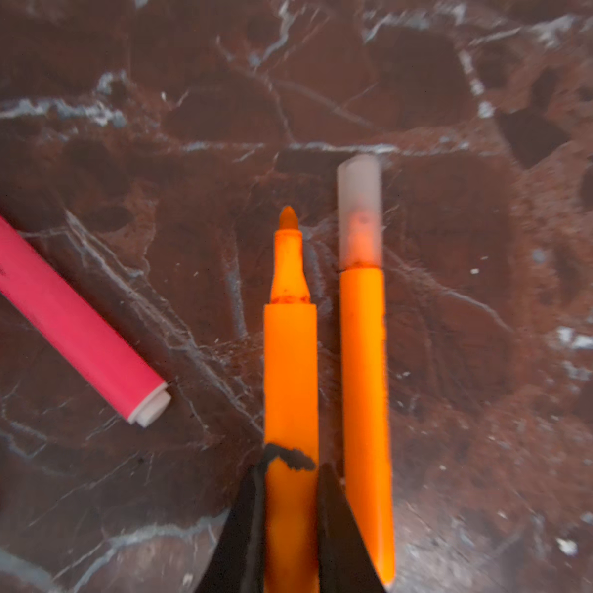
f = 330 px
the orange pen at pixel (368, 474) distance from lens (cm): 10.7
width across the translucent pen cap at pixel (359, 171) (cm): 1.5
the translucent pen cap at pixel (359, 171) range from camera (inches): 4.6
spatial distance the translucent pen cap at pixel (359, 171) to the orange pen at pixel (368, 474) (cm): 9.4
